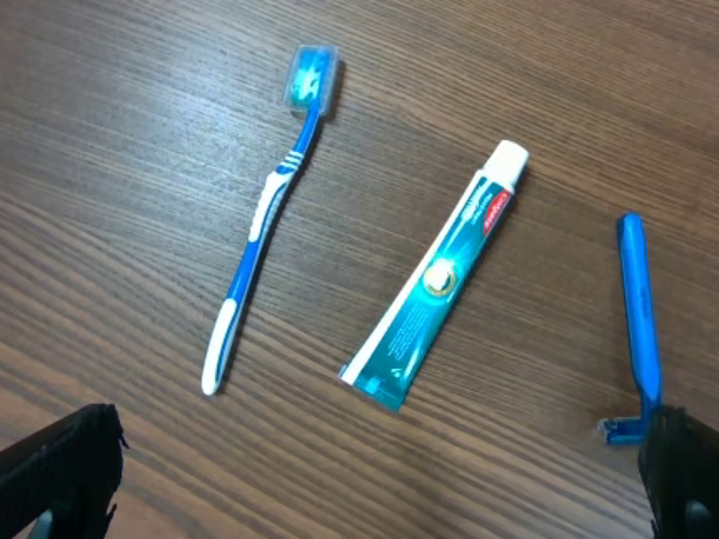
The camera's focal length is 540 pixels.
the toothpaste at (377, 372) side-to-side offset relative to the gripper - Left: 0.1 inches
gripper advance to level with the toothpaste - 5.6 inches
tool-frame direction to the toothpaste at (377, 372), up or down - Down
